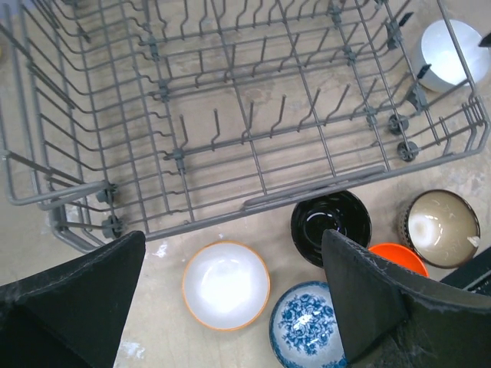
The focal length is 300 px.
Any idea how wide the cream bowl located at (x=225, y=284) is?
11.7 centimetres
